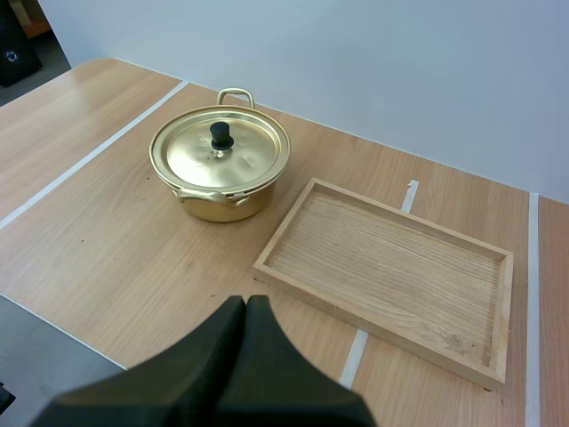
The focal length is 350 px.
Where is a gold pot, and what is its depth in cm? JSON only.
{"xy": [222, 155], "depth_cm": 41.1}
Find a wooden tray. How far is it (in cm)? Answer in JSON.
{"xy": [418, 284], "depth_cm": 38.8}
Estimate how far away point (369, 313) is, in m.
0.35
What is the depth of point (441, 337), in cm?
34.9
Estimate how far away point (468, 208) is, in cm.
47.7
